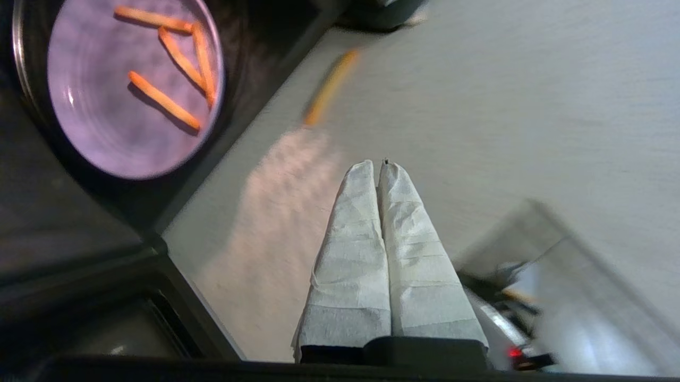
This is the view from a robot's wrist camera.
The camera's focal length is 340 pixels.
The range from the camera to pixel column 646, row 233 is 29.0cm.
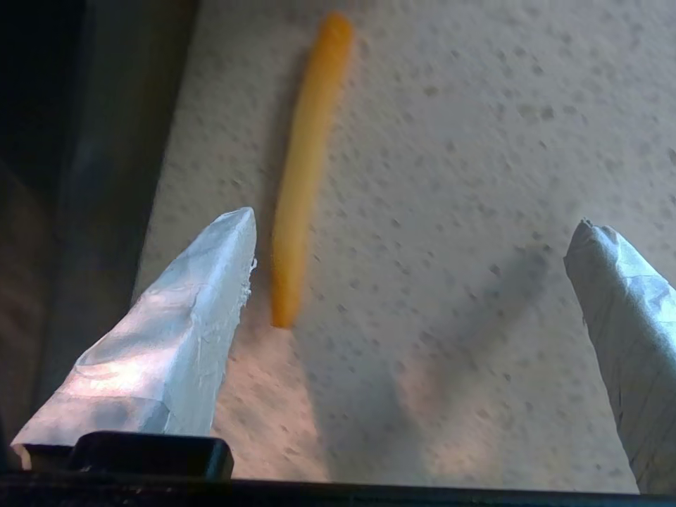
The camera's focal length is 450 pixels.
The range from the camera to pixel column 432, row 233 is 13.8cm.
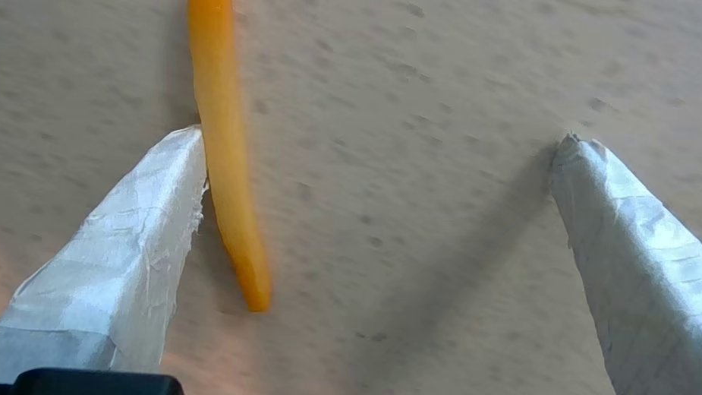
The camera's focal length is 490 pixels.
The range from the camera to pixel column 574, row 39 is 10.4cm.
